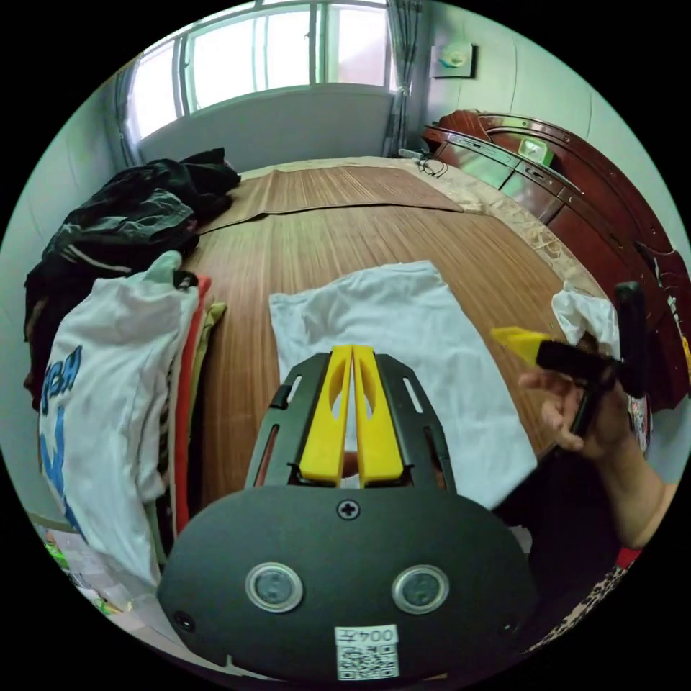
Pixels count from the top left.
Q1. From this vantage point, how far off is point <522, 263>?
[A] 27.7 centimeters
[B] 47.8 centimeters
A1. B

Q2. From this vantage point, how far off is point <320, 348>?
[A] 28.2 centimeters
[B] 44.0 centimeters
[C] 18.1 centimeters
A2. A

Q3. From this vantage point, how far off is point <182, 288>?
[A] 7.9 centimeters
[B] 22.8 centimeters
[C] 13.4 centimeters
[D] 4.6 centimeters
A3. B

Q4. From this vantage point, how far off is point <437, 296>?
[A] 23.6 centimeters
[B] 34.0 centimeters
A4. B

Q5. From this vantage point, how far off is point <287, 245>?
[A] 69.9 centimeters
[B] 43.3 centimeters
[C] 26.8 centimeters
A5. B

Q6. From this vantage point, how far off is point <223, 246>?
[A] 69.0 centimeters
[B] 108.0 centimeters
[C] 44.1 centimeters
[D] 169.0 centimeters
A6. C

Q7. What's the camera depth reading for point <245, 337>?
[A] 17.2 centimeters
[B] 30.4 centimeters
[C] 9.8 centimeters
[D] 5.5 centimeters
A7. B

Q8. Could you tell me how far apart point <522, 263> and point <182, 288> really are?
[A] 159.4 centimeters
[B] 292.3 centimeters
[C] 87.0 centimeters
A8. C

